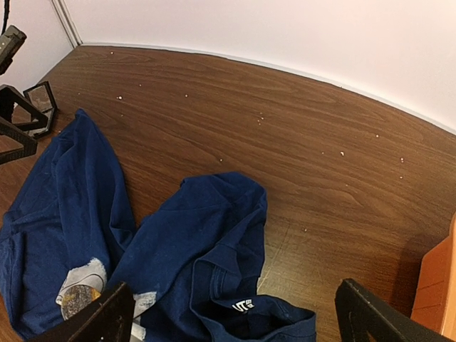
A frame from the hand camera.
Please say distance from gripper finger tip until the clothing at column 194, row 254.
14.3 cm.
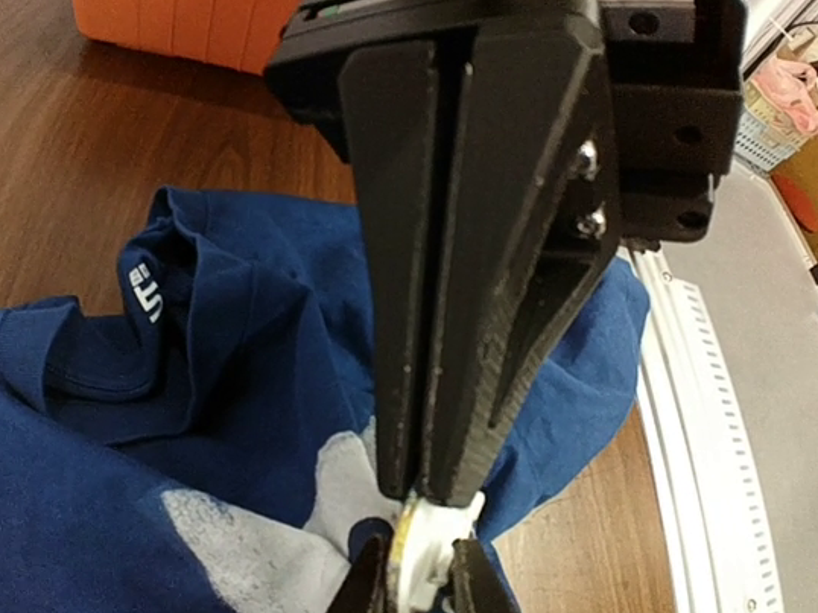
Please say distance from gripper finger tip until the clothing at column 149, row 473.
8.7 cm.
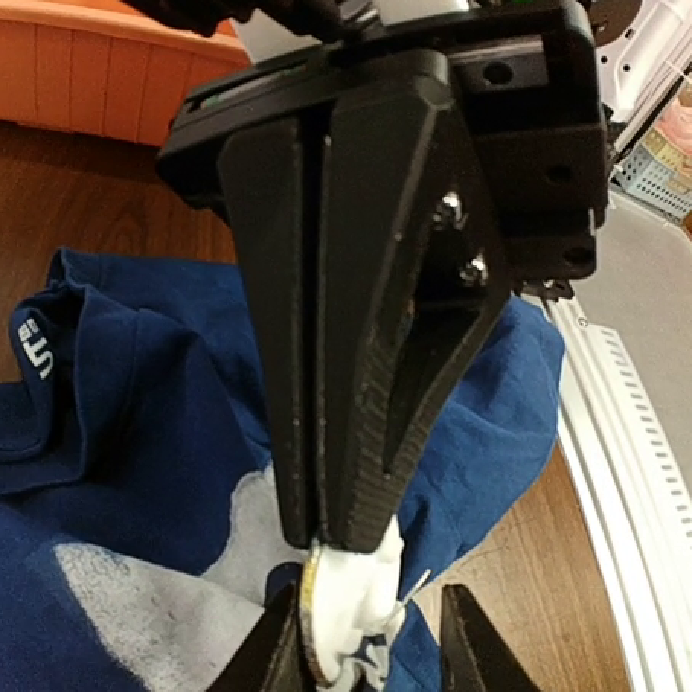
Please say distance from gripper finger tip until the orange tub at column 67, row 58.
32.7 cm.
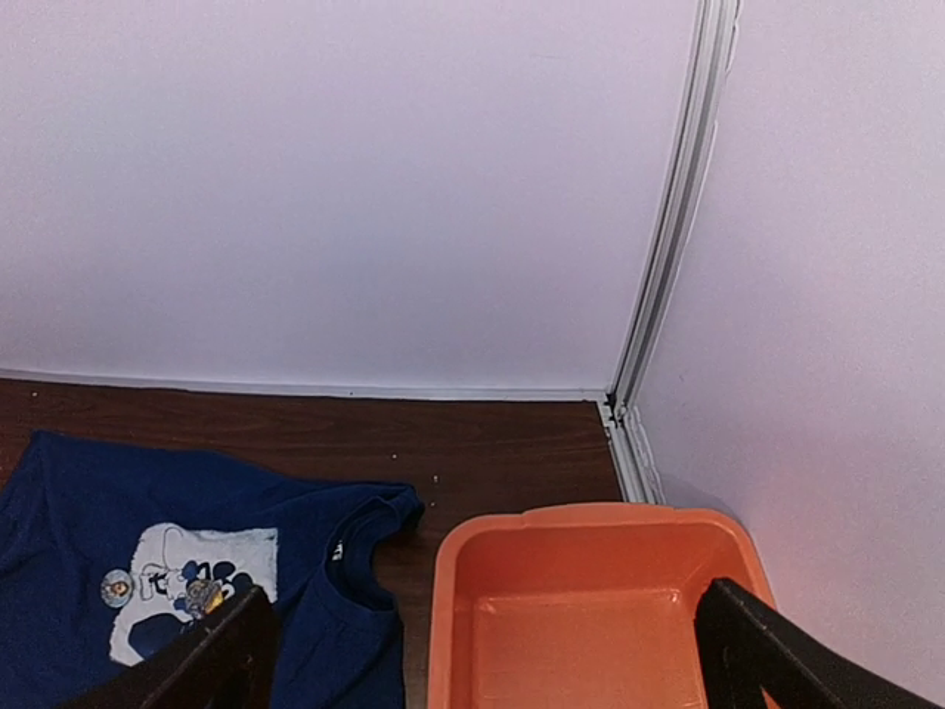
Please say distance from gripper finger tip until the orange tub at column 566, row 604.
40.8 cm.
